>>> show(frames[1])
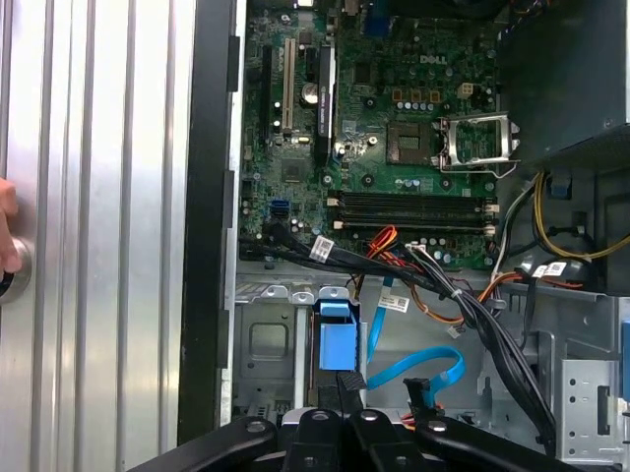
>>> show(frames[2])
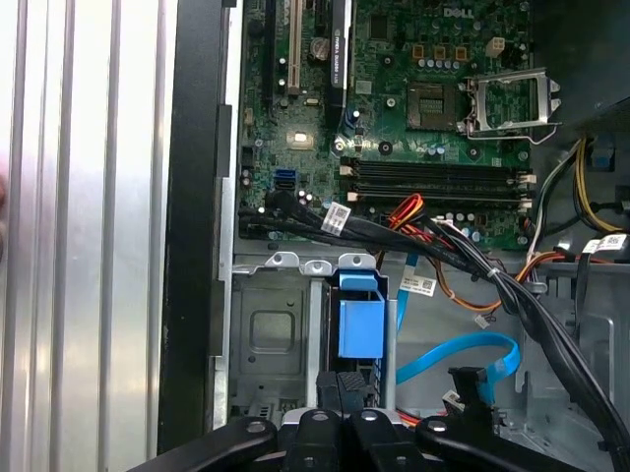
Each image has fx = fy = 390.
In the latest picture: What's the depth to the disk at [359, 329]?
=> Approximately 179 mm.
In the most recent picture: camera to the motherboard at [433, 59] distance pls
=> Depth: 329 mm.
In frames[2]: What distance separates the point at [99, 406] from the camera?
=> Estimated at 326 mm.
